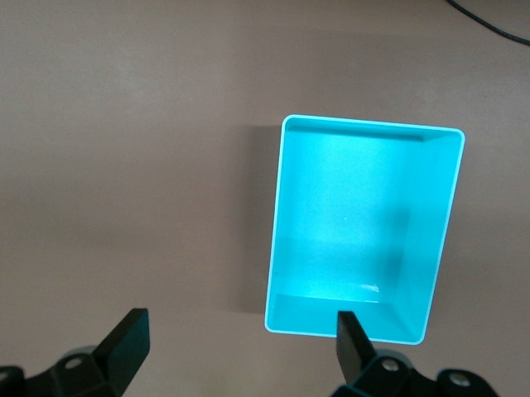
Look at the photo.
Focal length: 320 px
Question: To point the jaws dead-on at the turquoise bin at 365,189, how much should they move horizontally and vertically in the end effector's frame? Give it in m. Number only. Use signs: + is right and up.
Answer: 0.178, 0.033

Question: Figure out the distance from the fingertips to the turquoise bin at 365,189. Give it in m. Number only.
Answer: 0.415

